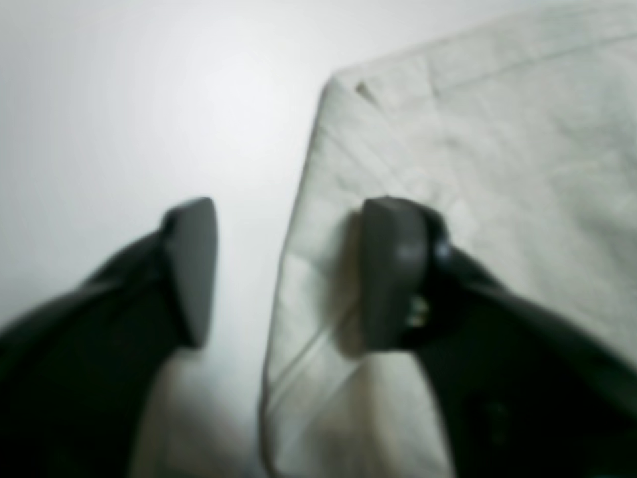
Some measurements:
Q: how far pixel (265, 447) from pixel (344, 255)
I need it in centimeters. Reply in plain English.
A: The distance of pixel (265, 447) from pixel (344, 255) is about 7 cm.
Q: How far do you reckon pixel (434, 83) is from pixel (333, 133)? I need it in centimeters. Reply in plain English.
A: distance from pixel (434, 83) to pixel (333, 133) is roughly 5 cm
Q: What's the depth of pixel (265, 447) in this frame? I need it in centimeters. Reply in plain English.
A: Pixel (265, 447) lies at roughly 12 cm from the camera.
